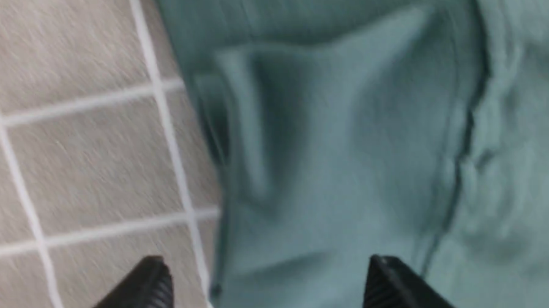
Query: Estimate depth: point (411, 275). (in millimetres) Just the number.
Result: 105
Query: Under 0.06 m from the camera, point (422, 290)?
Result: No.
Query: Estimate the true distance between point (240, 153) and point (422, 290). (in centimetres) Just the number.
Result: 6.3
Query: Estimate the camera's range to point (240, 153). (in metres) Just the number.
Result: 0.145
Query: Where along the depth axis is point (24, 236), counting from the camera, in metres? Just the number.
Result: 0.163
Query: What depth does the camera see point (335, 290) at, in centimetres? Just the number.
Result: 15.7
